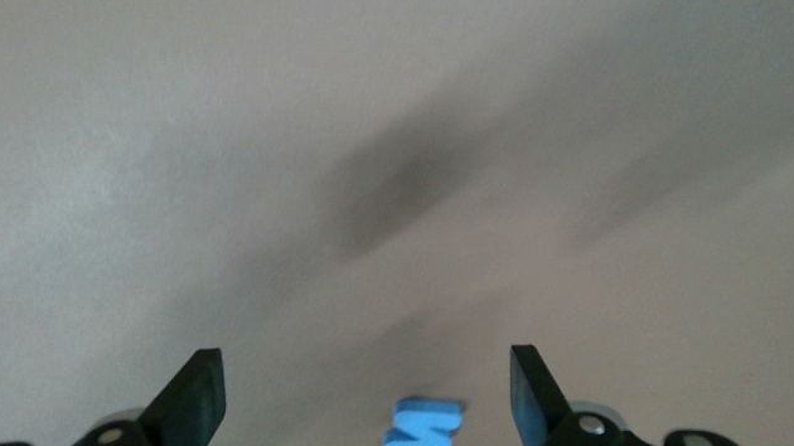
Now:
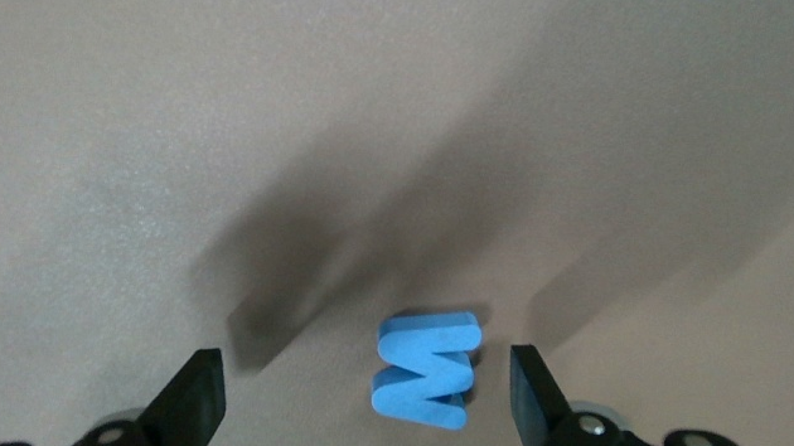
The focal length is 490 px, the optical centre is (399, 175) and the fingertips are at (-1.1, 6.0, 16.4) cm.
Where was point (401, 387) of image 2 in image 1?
[403, 444]
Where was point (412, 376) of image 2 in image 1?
[411, 438]
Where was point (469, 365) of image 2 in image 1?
[449, 437]
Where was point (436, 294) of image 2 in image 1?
[435, 389]
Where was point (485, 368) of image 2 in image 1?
[460, 437]
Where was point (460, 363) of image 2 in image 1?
[444, 435]
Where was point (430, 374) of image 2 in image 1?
[423, 439]
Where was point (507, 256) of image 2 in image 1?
[486, 372]
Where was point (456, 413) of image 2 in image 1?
out of view
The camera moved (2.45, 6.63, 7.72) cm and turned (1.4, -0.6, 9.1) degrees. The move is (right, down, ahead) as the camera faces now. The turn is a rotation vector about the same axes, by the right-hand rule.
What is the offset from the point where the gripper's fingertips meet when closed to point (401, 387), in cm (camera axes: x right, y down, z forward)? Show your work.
Same point in image 1: (403, 444)
Lens distortion: small
Corrected for the turn = (403, 444) rotated by (-1.4, 0.6, -9.1) degrees = (452, 455)
Parallax in y = 455 - 387 = 68 px
Pixels from centre = 455 - 175 = 280 px
Depth = (focal length * move down - pixels from centre * move ahead) / parallax = (490 * 6.63 - 280 * 7.72) / 68 = (3248.7 - 2161.6) / 68 = 1087.1 / 68 = 16.0 cm
Right of the camera = (x - centre x) * depth / focal length = (401 - 399) * 16.0 / 490 = 0.1 cm
Down from the camera = (y - centre y) * depth / focal length = (387 - 175) * 16.0 / 490 = 6.9 cm
Offset = (right, down, depth) - fingertips = (0.1, 6.9, 16.0) - (-1.1, 6.0, 16.4) = (1.2, 0.9, -0.4) cm
Would closing now pinch that exact spot? yes
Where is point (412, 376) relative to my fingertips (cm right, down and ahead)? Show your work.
Same point in image 1: (411, 438)
Lens distortion: small
Corrected for the turn = (411, 438) rotated by (-1.4, 0.6, -9.1) degrees = (459, 448)
Parallax in y = 448 - 376 = 72 px
Pixels from centre = 448 - 175 = 273 px
Depth = (focal length * move down - pixels from centre * move ahead) / parallax = (490 * 6.63 - 273 * 7.72) / 72 = (3248.7 - 2107.56) / 72 = 1141.14 / 72 = 15.8 cm
Right of the camera = (x - centre x) * depth / focal length = (412 - 399) * 15.8 / 490 = 0.4 cm
Down from the camera = (y - centre y) * depth / focal length = (376 - 175) * 15.8 / 490 = 6.5 cm
Offset = (right, down, depth) - fingertips = (0.4, 6.5, 15.8) - (-1.1, 6.0, 16.4) = (1.5, 0.5, -0.6) cm
Would closing now pinch that exact spot? yes
